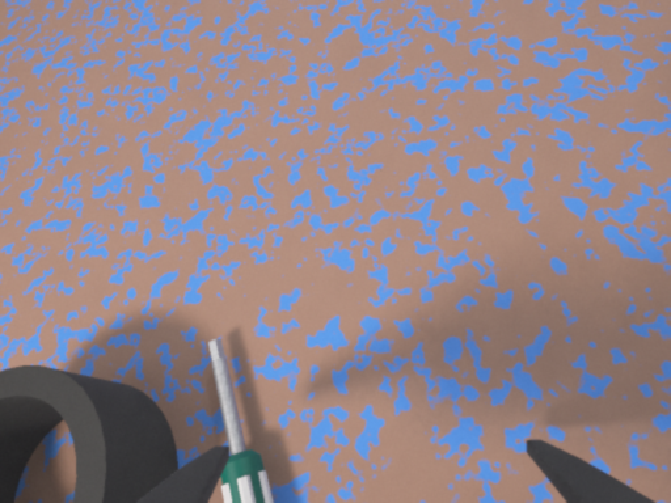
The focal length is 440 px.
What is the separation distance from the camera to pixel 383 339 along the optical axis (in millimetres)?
203

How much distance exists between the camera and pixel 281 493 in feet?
0.61

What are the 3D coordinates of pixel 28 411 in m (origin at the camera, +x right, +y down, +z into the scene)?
(-0.143, 0.075, 0.203)

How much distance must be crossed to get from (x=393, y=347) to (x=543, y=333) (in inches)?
2.55

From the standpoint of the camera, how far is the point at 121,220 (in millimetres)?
273

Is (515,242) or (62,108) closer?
(515,242)

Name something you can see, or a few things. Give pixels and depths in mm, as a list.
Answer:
- screwdriver [241, 464]: 178 mm

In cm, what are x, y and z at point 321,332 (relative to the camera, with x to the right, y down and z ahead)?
(-0.7, 3.9, 21.2)

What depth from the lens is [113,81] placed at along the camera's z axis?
334mm

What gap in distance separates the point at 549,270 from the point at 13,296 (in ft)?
1.00

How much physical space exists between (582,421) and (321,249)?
0.453ft

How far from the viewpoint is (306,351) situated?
0.688 ft

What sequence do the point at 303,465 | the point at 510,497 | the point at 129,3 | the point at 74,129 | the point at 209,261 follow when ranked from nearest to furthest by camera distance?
the point at 510,497
the point at 303,465
the point at 209,261
the point at 74,129
the point at 129,3

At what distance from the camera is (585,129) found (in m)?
0.22

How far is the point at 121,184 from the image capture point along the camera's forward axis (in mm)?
286

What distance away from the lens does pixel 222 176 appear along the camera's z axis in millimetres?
269

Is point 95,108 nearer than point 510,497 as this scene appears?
No

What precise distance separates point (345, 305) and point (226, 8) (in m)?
0.27
